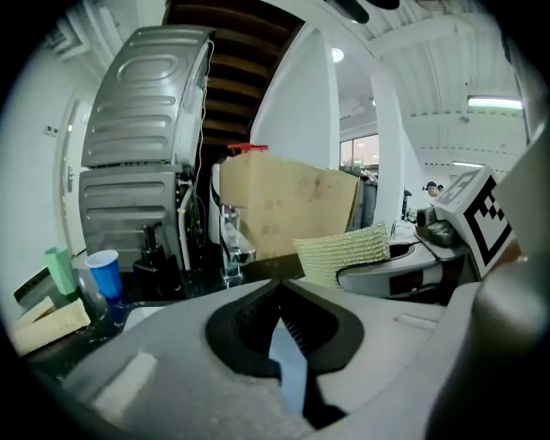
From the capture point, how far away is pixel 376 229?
0.383 feet

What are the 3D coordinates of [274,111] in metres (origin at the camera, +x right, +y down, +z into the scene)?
(-0.020, -1.238, 1.284)

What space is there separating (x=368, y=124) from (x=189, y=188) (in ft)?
15.278

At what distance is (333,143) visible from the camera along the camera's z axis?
0.721 metres

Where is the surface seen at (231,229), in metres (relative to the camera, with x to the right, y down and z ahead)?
(-0.094, 0.027, 0.265)

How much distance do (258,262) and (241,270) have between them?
0.272 feet

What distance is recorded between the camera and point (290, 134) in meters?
1.058

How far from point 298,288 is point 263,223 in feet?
0.924

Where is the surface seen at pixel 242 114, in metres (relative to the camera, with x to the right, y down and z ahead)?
(-0.445, -1.350, 1.438)

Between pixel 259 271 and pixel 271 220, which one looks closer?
pixel 259 271

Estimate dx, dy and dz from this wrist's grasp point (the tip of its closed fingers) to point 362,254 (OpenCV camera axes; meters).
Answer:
(0.086, -0.011, 0.014)

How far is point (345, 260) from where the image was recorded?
13.6 centimetres

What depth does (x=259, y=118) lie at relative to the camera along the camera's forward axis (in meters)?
1.599

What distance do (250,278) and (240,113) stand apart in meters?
1.922

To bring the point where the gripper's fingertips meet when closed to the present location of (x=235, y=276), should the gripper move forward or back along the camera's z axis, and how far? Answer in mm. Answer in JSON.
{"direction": "forward", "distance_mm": 172}

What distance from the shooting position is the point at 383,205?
3.729 feet

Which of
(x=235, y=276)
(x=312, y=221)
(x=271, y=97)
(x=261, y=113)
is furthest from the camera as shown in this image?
(x=261, y=113)

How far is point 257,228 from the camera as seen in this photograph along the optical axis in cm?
35.9

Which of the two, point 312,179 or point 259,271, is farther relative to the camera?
point 312,179

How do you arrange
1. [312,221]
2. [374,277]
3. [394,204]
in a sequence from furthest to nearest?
1. [394,204]
2. [312,221]
3. [374,277]

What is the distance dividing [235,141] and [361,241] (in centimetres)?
225.9

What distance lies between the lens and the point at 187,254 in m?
0.511

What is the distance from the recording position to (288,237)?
0.418 m

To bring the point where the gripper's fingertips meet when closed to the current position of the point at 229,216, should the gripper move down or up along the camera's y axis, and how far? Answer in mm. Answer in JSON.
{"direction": "up", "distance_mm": 53}

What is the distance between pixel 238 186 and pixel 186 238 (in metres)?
0.366

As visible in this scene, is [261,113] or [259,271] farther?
[261,113]

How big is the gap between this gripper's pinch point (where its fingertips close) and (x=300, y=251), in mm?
71
